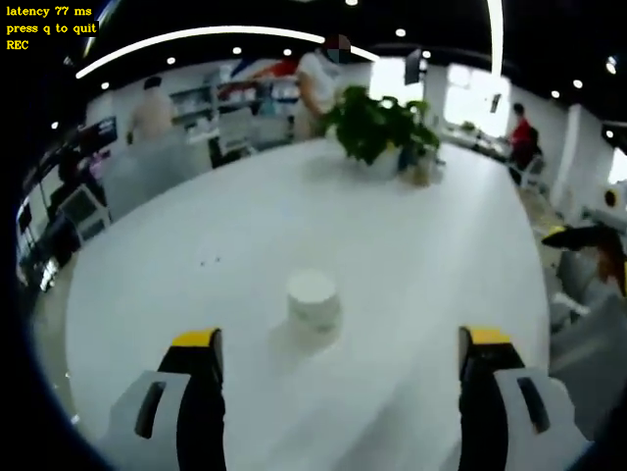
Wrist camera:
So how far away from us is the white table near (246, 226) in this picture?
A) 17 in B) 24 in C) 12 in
A
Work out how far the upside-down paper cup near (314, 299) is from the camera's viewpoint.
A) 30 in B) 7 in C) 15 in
B
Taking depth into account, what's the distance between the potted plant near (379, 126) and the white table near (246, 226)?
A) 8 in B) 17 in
B
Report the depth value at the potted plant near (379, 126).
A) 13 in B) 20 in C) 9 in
B
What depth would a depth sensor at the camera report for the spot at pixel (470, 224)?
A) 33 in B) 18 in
B
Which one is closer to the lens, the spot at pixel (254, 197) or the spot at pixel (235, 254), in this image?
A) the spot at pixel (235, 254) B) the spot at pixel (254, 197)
A
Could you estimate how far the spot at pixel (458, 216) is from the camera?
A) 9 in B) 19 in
B
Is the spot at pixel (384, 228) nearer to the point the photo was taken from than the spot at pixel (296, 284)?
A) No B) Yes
A
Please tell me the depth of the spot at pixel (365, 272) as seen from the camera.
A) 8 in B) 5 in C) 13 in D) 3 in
C
